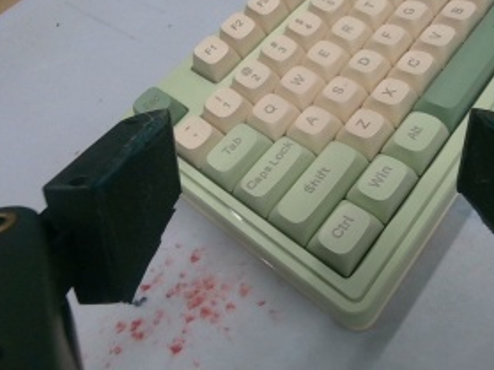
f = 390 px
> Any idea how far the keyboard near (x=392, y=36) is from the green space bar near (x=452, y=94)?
About 41 mm.
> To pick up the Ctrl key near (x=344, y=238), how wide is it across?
About 17 mm.
